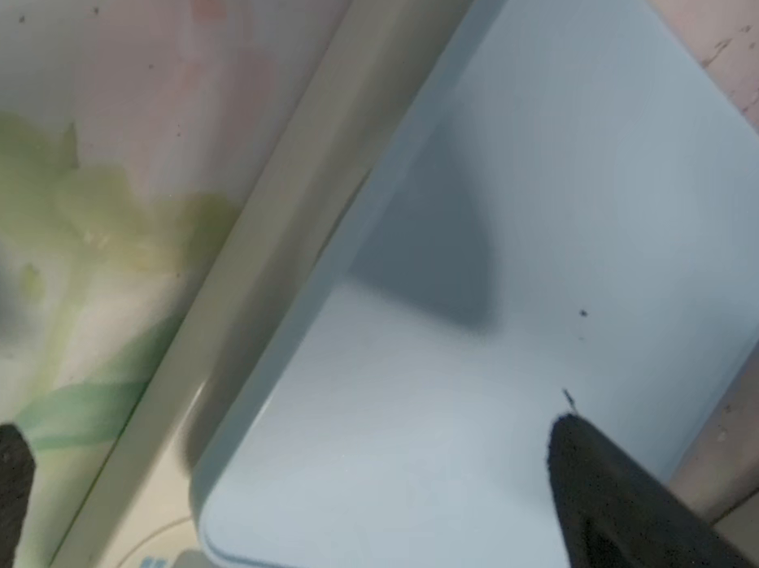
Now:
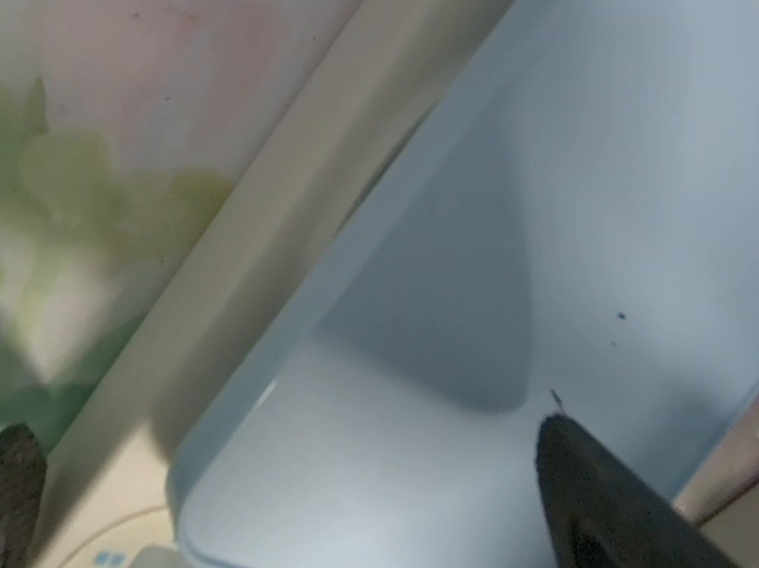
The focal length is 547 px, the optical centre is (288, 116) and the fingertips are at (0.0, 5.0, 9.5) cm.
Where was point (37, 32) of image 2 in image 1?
[69, 86]
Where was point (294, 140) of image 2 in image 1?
[288, 165]
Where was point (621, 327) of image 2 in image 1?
[587, 324]
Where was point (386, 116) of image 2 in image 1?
[363, 143]
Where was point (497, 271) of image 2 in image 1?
[463, 274]
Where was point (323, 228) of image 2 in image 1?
[314, 241]
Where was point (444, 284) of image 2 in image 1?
[416, 285]
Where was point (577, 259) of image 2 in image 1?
[537, 263]
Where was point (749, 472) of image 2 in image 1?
[758, 473]
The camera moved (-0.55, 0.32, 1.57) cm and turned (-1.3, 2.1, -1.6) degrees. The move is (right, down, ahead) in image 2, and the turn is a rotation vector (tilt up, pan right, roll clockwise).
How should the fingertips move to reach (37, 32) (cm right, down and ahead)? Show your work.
Same point in image 1: (69, 86)
Lens distortion: small, but non-square pixels can throw off triangulation
Estimated depth ≈ 8.5 cm
Right of the camera = (x - centre x) * depth / focal length = (37 - 288) * 8.5 / 547 = -3.9 cm
Down from the camera = (y - centre y) * depth / focal length = (32 - 116) * 8.5 / 547 = -1.3 cm
Offset = (right, down, depth) - fingertips = (-3.9, -1.3, 8.5) - (0.0, 5.0, 9.5) = (-3.9, -6.3, -1.0) cm
Is that point where the fingertips would close? no
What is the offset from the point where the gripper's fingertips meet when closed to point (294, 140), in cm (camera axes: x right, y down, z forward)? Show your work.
Same point in image 1: (288, 165)
Lens distortion: small
With the camera's turn undone = (288, 165) rotated by (1.3, -2.1, 1.6) degrees = (267, 152)
Shift in x = 267 - 294 = -27 px
Pixels from centre = 267 - 288 = -21 px
Depth = (focal length * move right - pixels from centre * move ahead) / shift = (547 * (-0.55) - (-21) * 1.57) / (-27) = (-300.85 - (-32.97)) / (-27) = -267.88 / (-27) = 9.9 cm
Right of the camera = (x - centre x) * depth / focal length = (294 - 288) * 9.9 / 547 = 0.1 cm
Down from the camera = (y - centre y) * depth / focal length = (140 - 116) * 9.9 / 547 = 0.4 cm
Offset = (right, down, depth) - fingertips = (0.1, 0.4, 9.9) - (0.0, 5.0, 9.5) = (0.1, -4.6, 0.4) cm
Is that point where the fingertips would close? no
